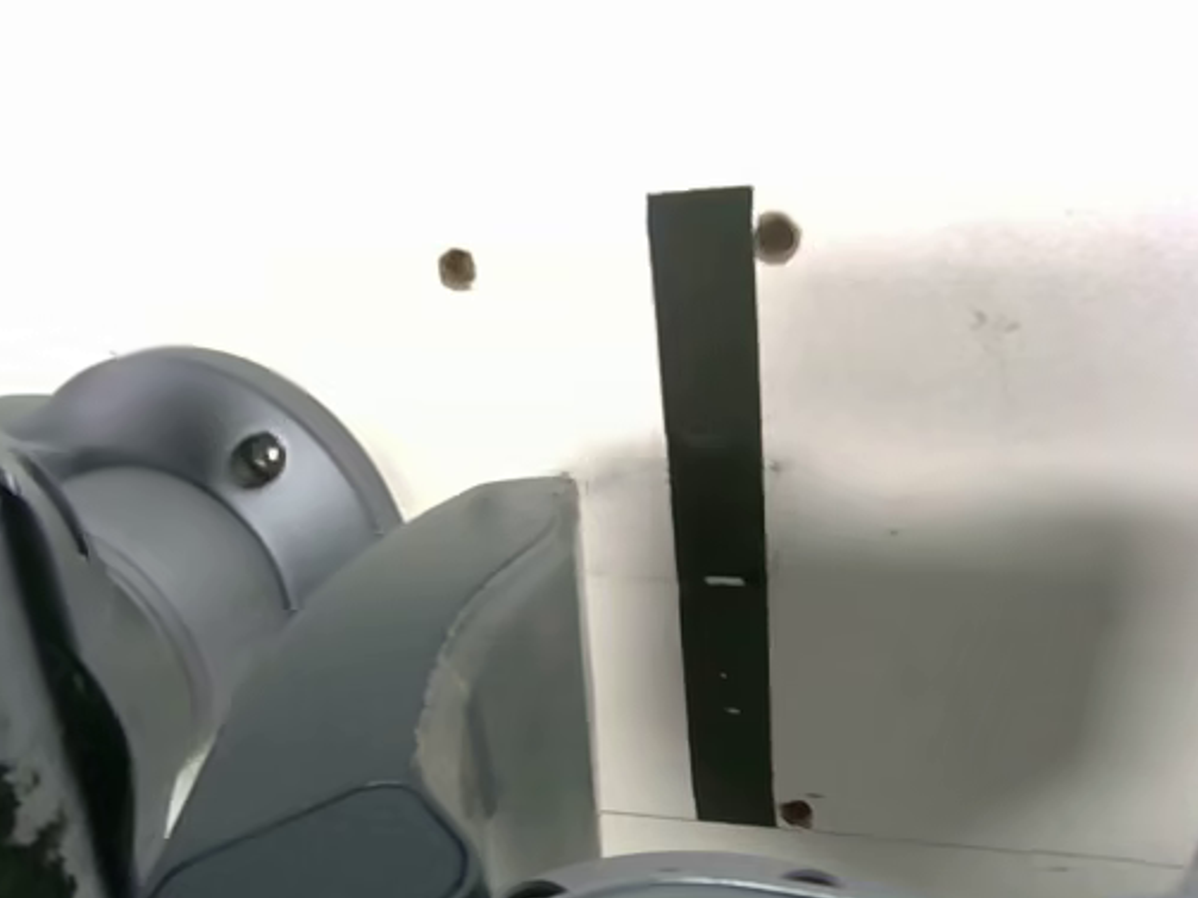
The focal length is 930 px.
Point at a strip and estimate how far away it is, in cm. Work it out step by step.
Pixel: (710, 501)
Endpoints: (671, 510), (762, 505)
Size in pixels = sqrt((762 - 671)^2 + (510 - 505)^2) = 91 px
Real size ≈ 1.9 cm
Distance from the camera = focal length * real size / size in pixels = 930 * 1.9 / 91 = 19.4 cm
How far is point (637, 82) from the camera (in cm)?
16.7
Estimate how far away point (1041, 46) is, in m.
0.149
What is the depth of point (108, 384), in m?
0.209
